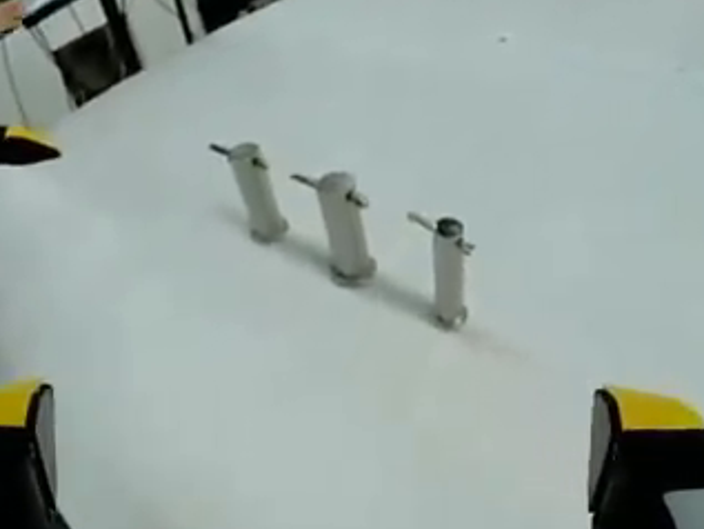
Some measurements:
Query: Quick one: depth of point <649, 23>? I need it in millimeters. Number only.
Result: 485
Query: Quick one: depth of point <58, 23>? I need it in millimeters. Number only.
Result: 1542
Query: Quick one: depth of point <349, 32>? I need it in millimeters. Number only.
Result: 579
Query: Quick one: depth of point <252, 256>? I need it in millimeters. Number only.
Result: 295
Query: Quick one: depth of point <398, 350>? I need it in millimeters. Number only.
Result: 232
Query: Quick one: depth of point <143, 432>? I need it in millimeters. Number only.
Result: 213
